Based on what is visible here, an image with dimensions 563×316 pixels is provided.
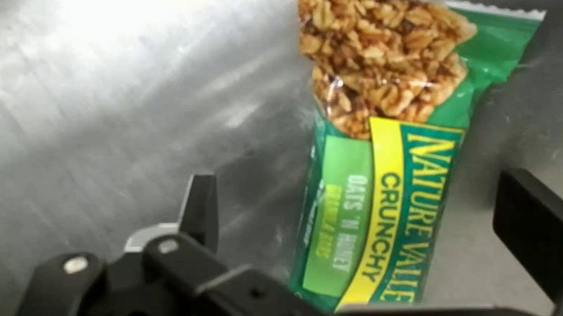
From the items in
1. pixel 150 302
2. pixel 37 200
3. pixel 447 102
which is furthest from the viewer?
pixel 37 200

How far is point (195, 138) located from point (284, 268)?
0.06 metres

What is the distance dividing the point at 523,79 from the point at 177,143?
0.11 metres

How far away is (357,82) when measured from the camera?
139 mm

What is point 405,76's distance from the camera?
0.453 ft

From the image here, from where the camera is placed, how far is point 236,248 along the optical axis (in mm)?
189

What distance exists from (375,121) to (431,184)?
2.4 cm

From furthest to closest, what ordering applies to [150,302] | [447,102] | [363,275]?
[363,275] → [447,102] → [150,302]

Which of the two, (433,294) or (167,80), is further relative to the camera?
(433,294)

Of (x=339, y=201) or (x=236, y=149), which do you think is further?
(x=236, y=149)

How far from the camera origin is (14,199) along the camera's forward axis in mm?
177

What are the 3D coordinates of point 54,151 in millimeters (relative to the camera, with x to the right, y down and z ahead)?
(-79, -2, 178)

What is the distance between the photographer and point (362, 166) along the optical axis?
146 mm

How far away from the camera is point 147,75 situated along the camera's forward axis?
167 mm

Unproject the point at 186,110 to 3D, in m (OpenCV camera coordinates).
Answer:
(-0.032, -0.016, 0.170)

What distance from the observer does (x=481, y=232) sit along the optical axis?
0.576 ft

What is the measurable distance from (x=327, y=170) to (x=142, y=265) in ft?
0.19

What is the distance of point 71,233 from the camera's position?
0.19 meters

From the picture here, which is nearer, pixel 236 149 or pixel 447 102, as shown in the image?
pixel 447 102

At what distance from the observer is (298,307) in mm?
88

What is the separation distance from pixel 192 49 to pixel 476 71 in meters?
0.08

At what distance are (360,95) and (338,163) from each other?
20mm

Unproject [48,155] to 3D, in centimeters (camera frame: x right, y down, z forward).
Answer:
(-8.1, -0.1, 17.8)
